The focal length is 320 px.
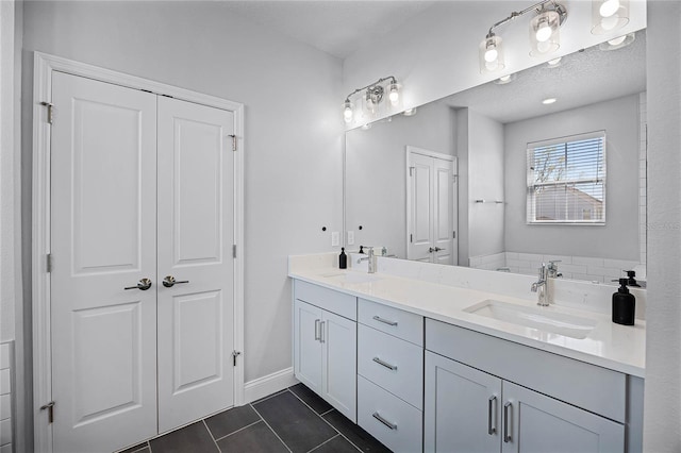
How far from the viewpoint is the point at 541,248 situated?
165 cm

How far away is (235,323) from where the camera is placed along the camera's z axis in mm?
2215

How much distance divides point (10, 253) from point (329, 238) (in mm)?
1914

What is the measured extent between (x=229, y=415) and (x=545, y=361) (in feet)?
6.36

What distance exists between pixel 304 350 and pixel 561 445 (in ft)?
5.33

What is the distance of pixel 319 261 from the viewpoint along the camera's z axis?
105 inches

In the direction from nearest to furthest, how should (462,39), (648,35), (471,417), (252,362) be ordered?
1. (648,35)
2. (471,417)
3. (462,39)
4. (252,362)

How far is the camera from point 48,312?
1.59 meters

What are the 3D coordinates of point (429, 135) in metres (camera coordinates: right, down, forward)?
(0.60, -0.61, 2.14)

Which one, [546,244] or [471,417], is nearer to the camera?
[471,417]

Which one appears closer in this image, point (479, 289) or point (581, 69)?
point (581, 69)

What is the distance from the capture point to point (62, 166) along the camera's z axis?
1614 mm

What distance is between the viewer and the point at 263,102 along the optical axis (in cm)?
235

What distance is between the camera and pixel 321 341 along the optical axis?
2.15 metres

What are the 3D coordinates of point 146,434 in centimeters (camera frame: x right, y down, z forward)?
(-114, 123, 187)

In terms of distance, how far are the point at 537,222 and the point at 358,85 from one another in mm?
1781

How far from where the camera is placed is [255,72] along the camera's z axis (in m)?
2.32

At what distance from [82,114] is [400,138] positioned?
193 cm

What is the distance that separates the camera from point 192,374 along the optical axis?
2041 millimetres

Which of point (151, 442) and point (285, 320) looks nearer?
point (151, 442)

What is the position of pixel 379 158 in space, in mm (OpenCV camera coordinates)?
(310, -539, 2533)

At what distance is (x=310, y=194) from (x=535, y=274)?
5.47ft

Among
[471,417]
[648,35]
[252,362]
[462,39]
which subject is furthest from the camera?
[252,362]
